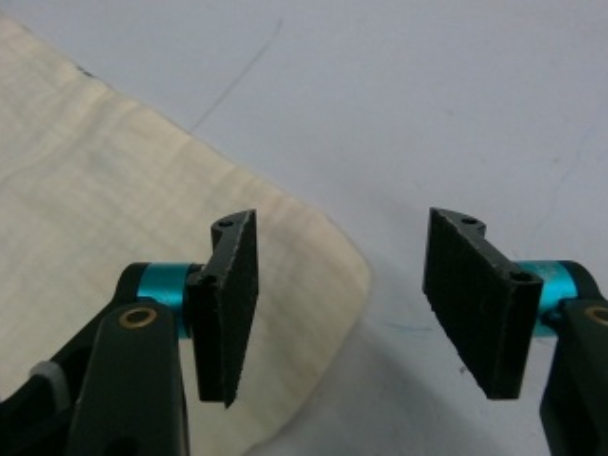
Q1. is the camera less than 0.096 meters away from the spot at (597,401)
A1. yep

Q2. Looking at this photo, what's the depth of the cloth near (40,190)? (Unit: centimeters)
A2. 16.5 centimeters

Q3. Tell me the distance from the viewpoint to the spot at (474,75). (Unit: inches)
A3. 6.2 inches

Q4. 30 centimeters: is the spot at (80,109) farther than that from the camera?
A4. nope

